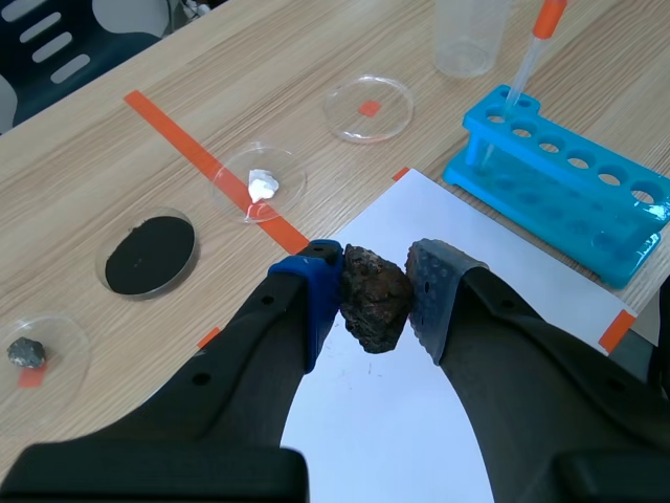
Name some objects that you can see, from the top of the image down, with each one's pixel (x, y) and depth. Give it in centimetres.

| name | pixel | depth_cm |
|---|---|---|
| pipette with orange bulb | [548, 20] | 23.5 |
| clear plastic cup | [468, 34] | 39.3 |
| dark chair | [35, 86] | 96.6 |
| petri dish | [365, 109] | 42.2 |
| petri dish | [228, 189] | 38.8 |
| blue test tube rack | [603, 209] | 31.6 |
| black powder | [154, 252] | 35.7 |
| petri dish | [151, 253] | 35.7 |
| gray rock | [25, 352] | 30.3 |
| petri dish | [29, 399] | 30.6 |
| white paper sheet | [388, 428] | 27.0 |

